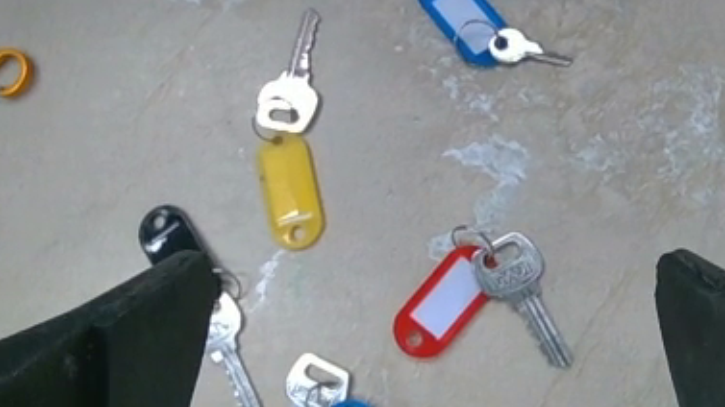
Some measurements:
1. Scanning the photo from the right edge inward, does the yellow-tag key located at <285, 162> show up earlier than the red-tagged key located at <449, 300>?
No
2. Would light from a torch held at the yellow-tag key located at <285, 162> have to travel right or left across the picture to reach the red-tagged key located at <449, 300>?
Right
